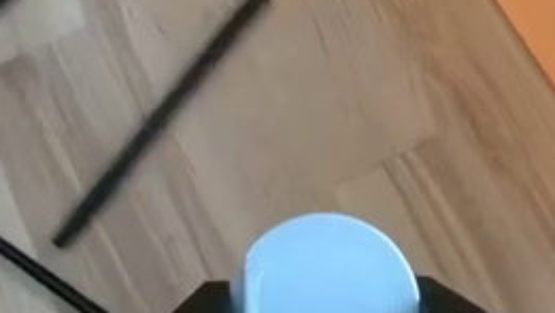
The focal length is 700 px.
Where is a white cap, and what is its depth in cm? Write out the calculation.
Position in the image: (324, 288)
Edges: (237, 309), (417, 309)
Span in pixels = 417 - 237 = 180 px
Actual span ~ 2.5 cm
Depth = focal length * actual span / span in pixels = 700 * 2.5 / 180 = 9.7 cm
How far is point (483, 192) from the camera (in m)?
0.202
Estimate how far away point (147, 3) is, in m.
0.231
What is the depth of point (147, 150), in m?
0.214
